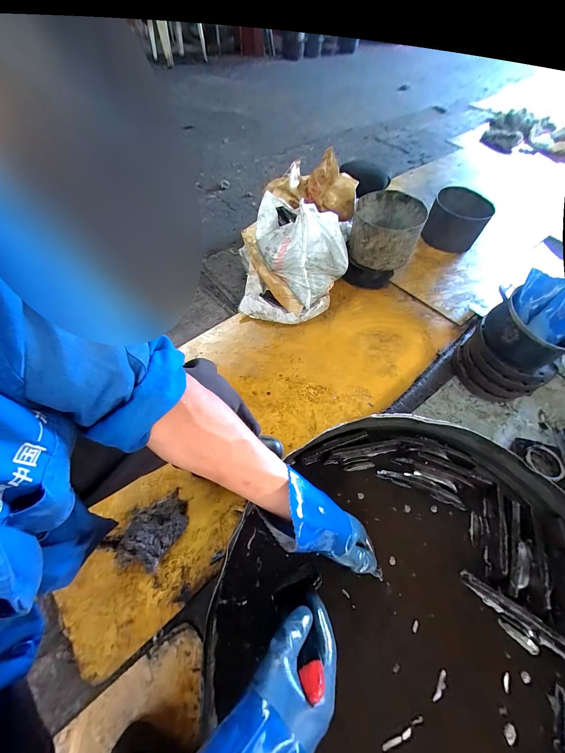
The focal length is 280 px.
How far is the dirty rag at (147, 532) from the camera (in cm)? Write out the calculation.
Opposite edges: (177, 491), (121, 564)
True size ≈ 23.9 cm
Apparent size = √((177 - 121)² + (564 - 491)²) = 92 px
Depth = focal length · true size / apparent size = 280 · 23.9 / 92 = 72.7 cm
